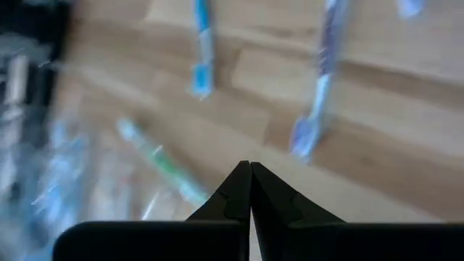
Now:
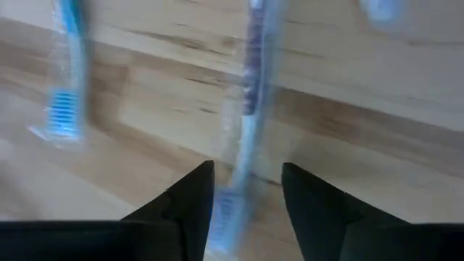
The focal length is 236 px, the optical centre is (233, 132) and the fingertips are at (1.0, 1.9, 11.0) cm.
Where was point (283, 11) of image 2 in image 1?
[347, 10]
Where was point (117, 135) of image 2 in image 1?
[232, 93]
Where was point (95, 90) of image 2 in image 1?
[218, 66]
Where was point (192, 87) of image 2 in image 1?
[283, 61]
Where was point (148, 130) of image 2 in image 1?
[254, 89]
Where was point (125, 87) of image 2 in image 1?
[238, 63]
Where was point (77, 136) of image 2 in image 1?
[211, 94]
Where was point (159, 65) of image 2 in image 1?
[262, 48]
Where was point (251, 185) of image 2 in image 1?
[322, 119]
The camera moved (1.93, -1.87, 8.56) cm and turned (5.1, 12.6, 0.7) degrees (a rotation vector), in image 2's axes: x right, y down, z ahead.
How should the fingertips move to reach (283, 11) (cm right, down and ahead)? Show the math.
Match in image 1: (347, 10)
Lens distortion: small
Corrected for the turn = (347, 10) rotated by (-5.1, -12.6, -0.7) degrees = (284, 42)
Shift in y = 42 − 11 = 31 px
Pixels from centre = 42 − 132 = -90 px
Depth = (focal length × move down − pixels from centre × move ahead) ÷ shift = (236 × (-1.87) − (-90) × 8.56) ÷ 31 = (-441.32 − (-770.4)) ÷ 31 = 329.08 ÷ 31 = 10.6 cm
Right of the camera = (x − centre x) × depth ÷ focal length = (283 − 233) × 10.6 ÷ 236 = 2.2 cm
Down from the camera = (y − centre y) × depth ÷ focal length = (11 − 132) × 10.6 ÷ 236 = -5.4 cm
From the fingertips = (right, down, depth) − fingertips = (2.2, -5.4, 10.6) − (1.0, 1.9, 11.0) = (1.2, -7.3, -0.4) cm
Between the fingers? no
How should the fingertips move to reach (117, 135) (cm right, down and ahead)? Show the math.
Match in image 1: (232, 93)
Lens distortion: small
Corrected for the turn = (232, 93) rotated by (-5.1, -12.6, -0.7) degrees = (179, 114)
Shift in x = 179 − 117 = 62 px
Pixels from centre = 179 − 233 = -54 px
Depth = (focal length × move right − pixels from centre × move ahead) ÷ shift = (236 × 1.93 − (-54) × 8.56) ÷ 62 = (455.48 − (-462.24)) ÷ 62 = 917.72 ÷ 62 = 14.8 cm
Right of the camera = (x − centre x) × depth ÷ focal length = (117 − 233) × 14.8 ÷ 236 = -7.3 cm
Down from the camera = (y − centre y) × depth ÷ focal length = (135 − 132) × 14.8 ÷ 236 = 0.2 cm
From the fingertips = (right, down, depth) − fingertips = (-7.3, 0.2, 14.8) − (1.0, 1.9, 11.0) = (-8.3, -1.7, 3.8) cm
Between the fingers? no
